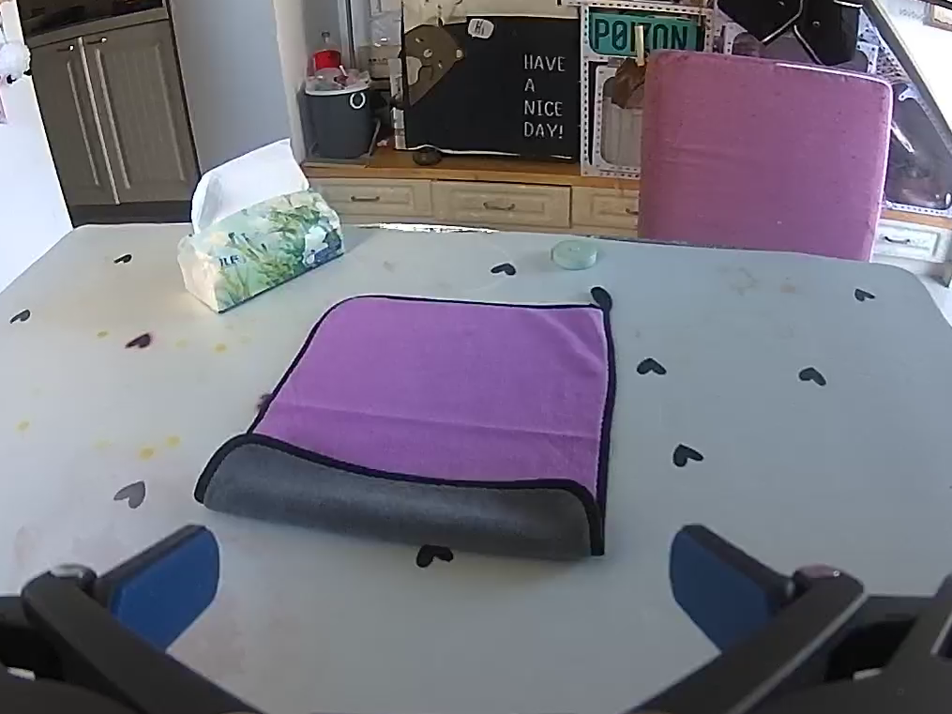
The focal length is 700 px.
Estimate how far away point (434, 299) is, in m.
0.722
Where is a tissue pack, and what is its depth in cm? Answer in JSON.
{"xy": [276, 238], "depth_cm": 74.2}
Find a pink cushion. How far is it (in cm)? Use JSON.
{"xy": [761, 154], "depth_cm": 180.4}
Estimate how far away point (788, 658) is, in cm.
6.5
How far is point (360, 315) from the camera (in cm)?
70.6
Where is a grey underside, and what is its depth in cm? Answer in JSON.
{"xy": [265, 484], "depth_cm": 49.7}
